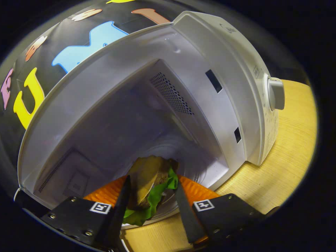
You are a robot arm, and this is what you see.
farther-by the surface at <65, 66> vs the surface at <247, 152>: 5.1 in
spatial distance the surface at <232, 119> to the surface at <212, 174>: 3.5 in
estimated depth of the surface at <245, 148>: 5.1 in
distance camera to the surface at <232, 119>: 4.2 in
